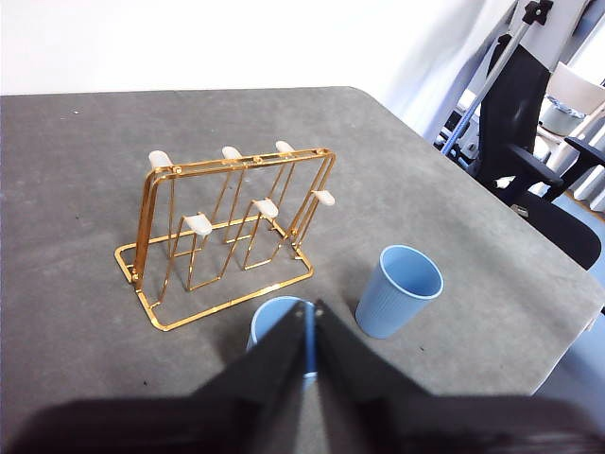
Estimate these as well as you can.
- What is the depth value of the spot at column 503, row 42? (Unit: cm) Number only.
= 139.2
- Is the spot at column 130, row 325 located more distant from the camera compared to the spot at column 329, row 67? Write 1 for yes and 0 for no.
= 0
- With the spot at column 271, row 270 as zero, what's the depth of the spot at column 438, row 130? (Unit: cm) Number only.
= 119.0
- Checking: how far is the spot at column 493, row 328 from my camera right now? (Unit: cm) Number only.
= 65.6
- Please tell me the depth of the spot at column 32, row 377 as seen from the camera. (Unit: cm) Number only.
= 38.8
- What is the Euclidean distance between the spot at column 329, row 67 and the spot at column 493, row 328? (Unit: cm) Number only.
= 74.2
